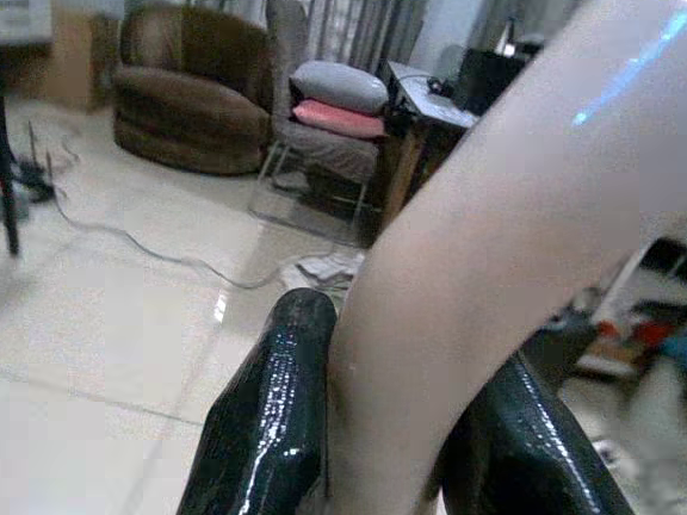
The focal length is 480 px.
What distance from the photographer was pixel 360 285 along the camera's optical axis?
2.64 inches

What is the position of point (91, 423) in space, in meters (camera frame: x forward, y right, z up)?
(0.942, -0.499, -0.329)

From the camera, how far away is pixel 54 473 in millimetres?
851

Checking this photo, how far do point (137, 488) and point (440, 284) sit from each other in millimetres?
991

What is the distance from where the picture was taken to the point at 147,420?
981 mm

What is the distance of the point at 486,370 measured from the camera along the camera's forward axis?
61 mm

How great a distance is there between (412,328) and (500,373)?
1.5 centimetres

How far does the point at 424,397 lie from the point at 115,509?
971mm

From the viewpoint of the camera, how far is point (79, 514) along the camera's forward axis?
813mm

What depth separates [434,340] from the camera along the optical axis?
60 millimetres

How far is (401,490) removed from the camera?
0.070 meters

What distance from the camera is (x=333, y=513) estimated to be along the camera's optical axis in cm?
7.5

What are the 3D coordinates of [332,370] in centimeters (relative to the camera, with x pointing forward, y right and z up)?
(7.0, -0.2, -1.6)

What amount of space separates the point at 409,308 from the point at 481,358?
0.011 meters

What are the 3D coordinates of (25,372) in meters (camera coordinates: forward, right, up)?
(0.993, -0.664, -0.240)

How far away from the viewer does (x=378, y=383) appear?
6.4 cm
